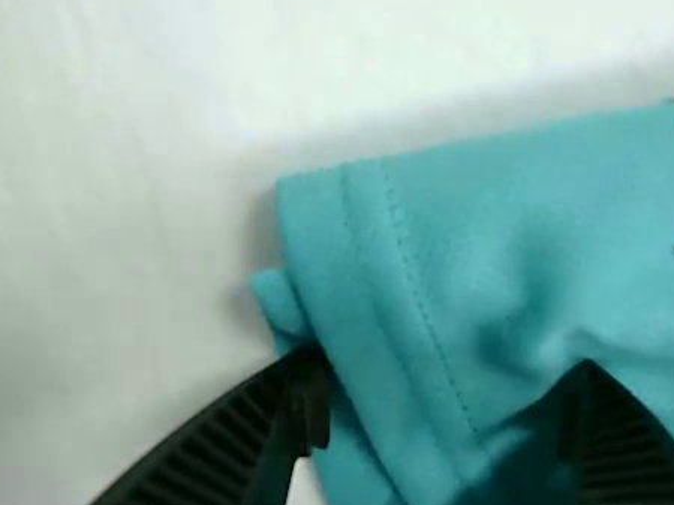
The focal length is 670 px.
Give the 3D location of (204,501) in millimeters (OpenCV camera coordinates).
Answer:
(-18, 34, 92)

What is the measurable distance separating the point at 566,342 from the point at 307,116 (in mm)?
60

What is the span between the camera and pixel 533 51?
0.380 ft

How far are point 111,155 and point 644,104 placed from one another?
94 millimetres

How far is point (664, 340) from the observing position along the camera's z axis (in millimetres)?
118

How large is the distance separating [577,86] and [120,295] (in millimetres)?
91

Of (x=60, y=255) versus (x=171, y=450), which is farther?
(x=60, y=255)

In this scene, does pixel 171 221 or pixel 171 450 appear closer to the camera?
pixel 171 450

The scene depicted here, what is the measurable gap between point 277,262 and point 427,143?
0.035 meters

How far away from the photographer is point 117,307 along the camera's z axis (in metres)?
0.129

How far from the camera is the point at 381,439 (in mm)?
126

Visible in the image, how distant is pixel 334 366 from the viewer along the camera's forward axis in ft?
0.402

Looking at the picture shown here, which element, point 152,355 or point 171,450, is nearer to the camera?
point 171,450

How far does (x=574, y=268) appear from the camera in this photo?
0.114m

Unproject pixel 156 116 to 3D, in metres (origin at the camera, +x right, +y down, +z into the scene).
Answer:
(-0.031, -0.024, 0.120)

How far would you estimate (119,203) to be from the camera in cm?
12.4

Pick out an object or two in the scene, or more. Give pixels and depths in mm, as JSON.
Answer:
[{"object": "teal shirt", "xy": [509, 291], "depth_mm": 117}]

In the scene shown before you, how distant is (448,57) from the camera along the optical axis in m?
0.117
